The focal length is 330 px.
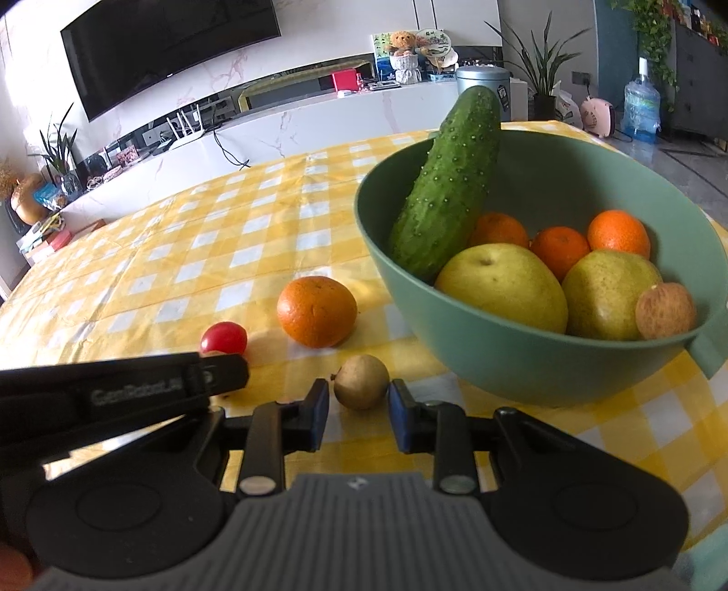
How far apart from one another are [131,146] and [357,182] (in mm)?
2018

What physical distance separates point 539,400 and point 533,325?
32mm

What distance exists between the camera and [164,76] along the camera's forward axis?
1.263 m

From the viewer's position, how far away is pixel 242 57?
135.4 centimetres

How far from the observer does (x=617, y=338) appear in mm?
114

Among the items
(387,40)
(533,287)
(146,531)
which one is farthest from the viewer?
(387,40)

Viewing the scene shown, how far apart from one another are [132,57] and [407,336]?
203.5 cm

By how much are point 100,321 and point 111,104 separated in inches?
74.59

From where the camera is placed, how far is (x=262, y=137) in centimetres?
147.0

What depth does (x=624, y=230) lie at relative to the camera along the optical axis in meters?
0.151

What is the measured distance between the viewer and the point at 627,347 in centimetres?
7.3

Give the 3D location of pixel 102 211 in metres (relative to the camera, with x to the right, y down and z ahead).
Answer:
(-1.532, -0.567, 1.552)

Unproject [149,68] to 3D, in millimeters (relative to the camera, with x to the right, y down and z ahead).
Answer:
(-1104, -1252, 1204)

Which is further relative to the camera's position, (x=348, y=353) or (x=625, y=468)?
(x=348, y=353)

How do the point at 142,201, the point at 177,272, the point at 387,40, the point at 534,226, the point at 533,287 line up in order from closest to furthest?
the point at 533,287 → the point at 534,226 → the point at 177,272 → the point at 387,40 → the point at 142,201

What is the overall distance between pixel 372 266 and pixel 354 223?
0.068m

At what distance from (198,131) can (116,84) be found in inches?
24.62

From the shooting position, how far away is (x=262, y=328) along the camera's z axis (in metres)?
0.221

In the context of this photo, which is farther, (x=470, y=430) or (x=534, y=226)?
(x=534, y=226)

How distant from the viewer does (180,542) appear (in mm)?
39

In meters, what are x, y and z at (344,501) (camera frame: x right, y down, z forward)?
(-0.002, 0.034, 0.052)

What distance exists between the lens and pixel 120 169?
1511 millimetres
